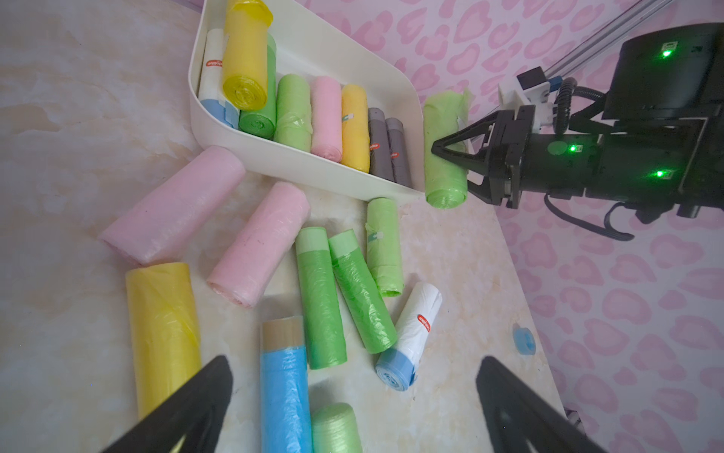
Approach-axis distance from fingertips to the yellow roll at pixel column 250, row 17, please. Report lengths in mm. around 312 mm
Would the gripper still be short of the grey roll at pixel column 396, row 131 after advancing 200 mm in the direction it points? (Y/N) Y
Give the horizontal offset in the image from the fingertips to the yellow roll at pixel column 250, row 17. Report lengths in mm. 124 mm left
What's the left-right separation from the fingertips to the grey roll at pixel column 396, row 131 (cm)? 8 cm right
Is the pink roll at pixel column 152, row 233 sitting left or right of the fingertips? left
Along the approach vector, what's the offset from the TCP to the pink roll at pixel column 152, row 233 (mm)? around 122 mm
